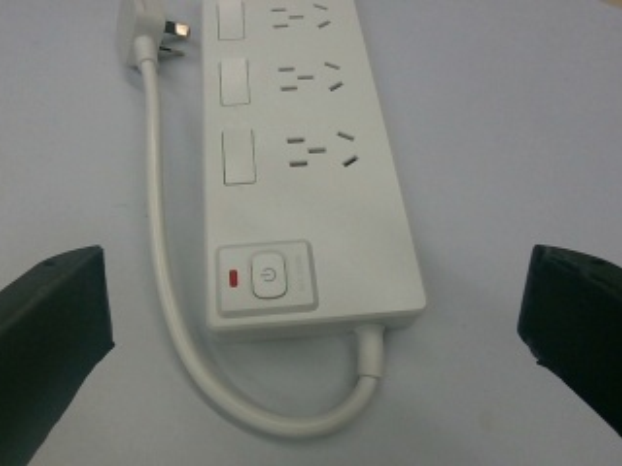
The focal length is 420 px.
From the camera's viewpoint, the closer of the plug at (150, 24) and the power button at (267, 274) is the power button.
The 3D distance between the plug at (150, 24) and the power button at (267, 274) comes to 15 centimetres.
